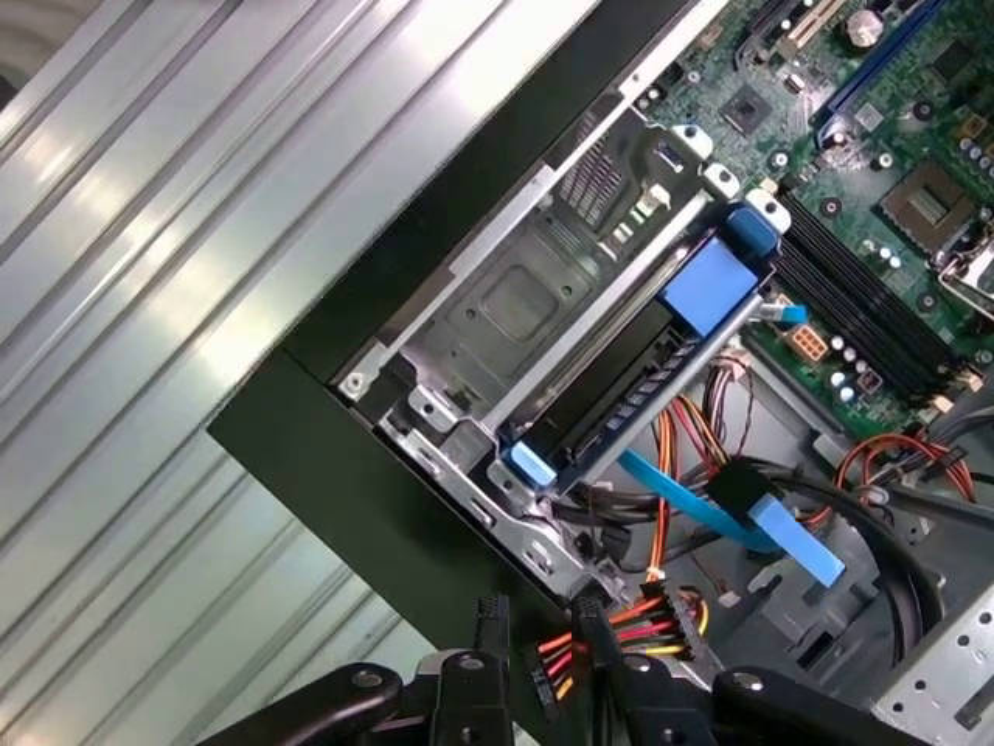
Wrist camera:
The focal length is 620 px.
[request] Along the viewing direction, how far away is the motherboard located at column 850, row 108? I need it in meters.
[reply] 0.336 m.
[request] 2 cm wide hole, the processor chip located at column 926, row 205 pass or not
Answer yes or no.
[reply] No.
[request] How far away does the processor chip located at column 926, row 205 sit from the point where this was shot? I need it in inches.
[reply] 13.2 in.
